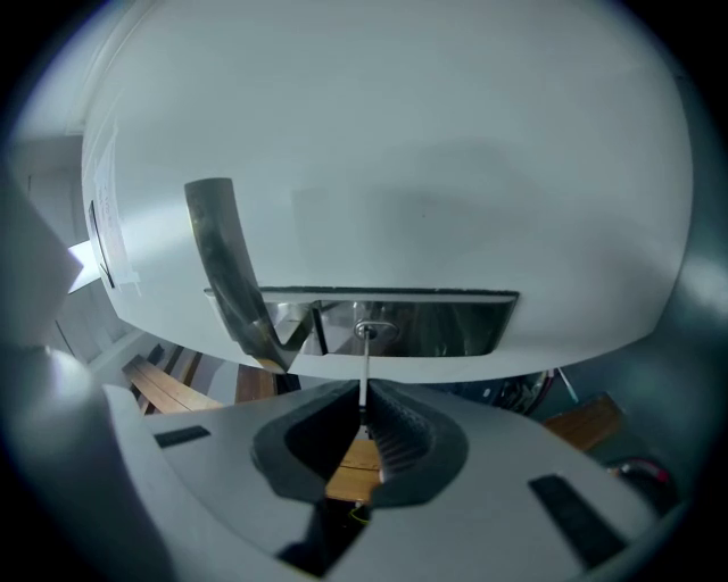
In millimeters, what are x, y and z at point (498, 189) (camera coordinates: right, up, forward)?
(95, 74, 93)

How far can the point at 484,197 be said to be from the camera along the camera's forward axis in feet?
0.32

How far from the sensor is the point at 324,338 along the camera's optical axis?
15.8 cm

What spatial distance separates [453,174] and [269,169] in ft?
0.42

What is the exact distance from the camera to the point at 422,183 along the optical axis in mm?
100

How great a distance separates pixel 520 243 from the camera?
10.9 centimetres

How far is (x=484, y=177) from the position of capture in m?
0.09

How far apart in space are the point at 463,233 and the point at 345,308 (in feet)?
0.36

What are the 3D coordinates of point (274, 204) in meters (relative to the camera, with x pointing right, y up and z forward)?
(-0.067, 0.066, 0.111)

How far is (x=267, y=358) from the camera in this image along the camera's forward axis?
11.9 cm

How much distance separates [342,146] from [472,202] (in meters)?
0.10

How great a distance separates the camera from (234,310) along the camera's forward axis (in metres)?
0.10

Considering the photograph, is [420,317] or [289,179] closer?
[289,179]

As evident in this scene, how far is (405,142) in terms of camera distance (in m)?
0.09

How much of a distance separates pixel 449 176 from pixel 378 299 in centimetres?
10.5

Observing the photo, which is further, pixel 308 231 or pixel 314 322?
pixel 314 322

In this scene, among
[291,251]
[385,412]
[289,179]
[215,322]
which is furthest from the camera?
[215,322]

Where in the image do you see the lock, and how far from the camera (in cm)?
[367, 332], 15.3 cm

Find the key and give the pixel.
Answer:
[365, 368]
